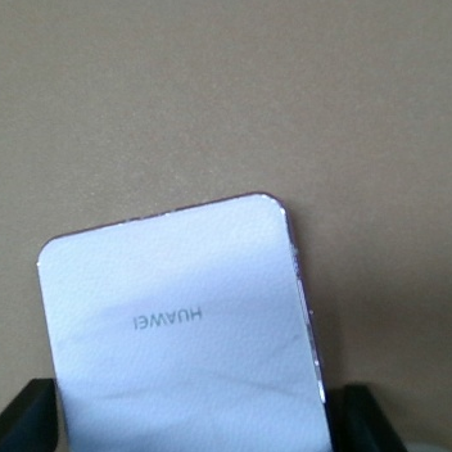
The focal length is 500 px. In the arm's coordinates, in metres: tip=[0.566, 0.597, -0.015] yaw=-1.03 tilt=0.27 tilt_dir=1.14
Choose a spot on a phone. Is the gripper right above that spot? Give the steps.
Phone: pixel (189, 374)
Going straight down, the gripper lands at: (203, 396)
Error right in the image ≈ 0.003 m
Error up in the image ≈ 0.013 m
Image right, in the arm's axes = (cos(yaw), sin(yaw)) = (cos(-1.03), sin(-1.03)) = (0.515, -0.857)
Image up, in the arm's axes = (-sin(yaw), cos(yaw)) = (0.857, 0.515)
Move = error right × image right + error up × image up = 0.003 × (0.515, -0.857) + 0.013 × (0.857, 0.515) = (0.013, 0.004) m
Target = tip + move = (0.566, 0.597) + (0.013, 0.004) = (0.579, 0.601) m
Length of the move = √(0.013² + 0.004²) = 0.014 m
Lined up (within 0.02 m)? 0.014 < 0.02, so yes
